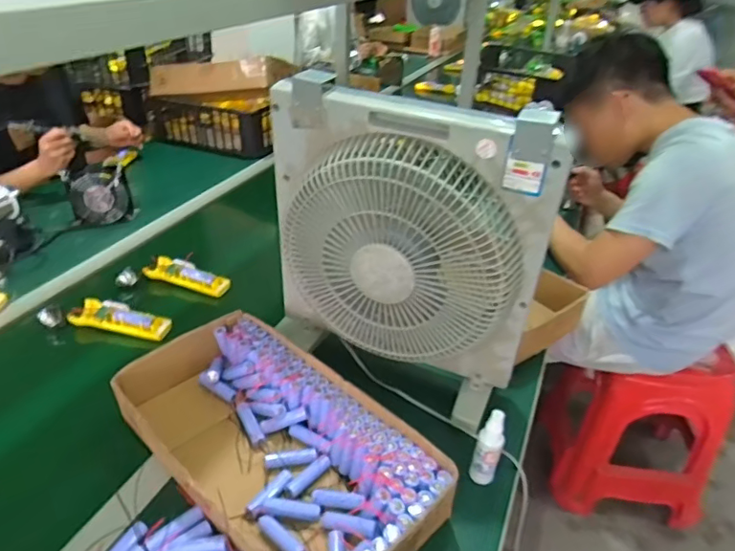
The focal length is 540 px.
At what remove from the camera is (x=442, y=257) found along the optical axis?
25.31 inches

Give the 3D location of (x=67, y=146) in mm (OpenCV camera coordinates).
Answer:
(-700, -300, 1249)

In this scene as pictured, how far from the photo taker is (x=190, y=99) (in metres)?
1.634

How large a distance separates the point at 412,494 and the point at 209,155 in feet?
4.503

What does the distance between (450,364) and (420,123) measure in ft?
1.211

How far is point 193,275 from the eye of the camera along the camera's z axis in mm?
1005

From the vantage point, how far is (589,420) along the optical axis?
1477 mm

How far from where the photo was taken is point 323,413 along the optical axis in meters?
0.706

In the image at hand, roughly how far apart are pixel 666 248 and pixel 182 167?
4.518 ft

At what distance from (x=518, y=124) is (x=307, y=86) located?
251 mm

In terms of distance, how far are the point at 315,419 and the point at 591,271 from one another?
0.826m

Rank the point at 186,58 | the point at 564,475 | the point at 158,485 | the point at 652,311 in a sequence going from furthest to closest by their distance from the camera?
the point at 186,58 → the point at 564,475 → the point at 652,311 → the point at 158,485

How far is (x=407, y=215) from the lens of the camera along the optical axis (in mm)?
622

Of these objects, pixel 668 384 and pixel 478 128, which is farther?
pixel 668 384

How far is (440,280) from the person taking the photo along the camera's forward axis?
661mm

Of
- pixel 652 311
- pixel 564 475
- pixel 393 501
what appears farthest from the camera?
pixel 564 475

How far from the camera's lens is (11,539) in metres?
0.811

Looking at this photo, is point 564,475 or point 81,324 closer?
point 81,324

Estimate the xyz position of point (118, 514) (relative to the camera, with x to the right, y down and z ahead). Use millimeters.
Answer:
(-277, 266, 595)

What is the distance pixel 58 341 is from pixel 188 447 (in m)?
0.379

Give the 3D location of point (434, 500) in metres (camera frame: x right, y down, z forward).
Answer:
(0.073, 0.246, 0.585)

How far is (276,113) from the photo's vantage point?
0.676m

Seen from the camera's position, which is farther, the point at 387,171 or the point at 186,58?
the point at 186,58
